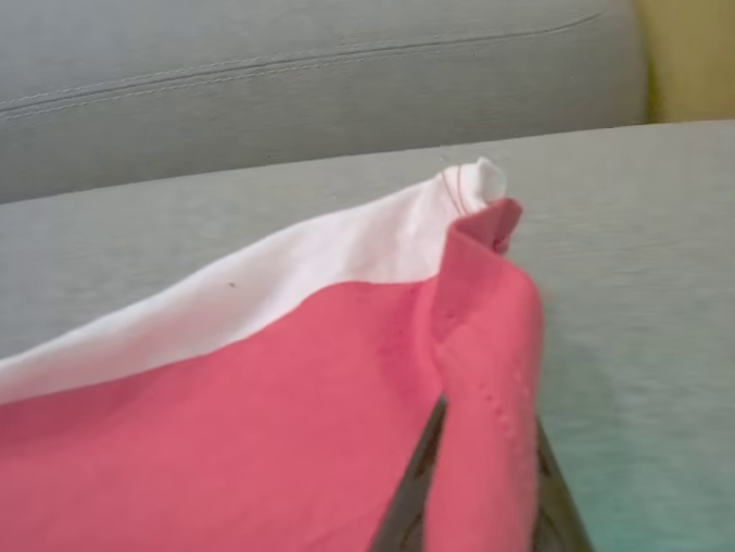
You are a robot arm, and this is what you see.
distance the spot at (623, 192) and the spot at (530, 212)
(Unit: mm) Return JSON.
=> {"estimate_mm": 39}
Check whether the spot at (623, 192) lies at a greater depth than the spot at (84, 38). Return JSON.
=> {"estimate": false}
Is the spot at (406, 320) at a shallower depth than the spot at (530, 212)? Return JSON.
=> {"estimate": true}
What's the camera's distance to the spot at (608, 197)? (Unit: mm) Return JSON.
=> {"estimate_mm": 192}
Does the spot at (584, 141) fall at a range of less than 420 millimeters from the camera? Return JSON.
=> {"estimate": true}
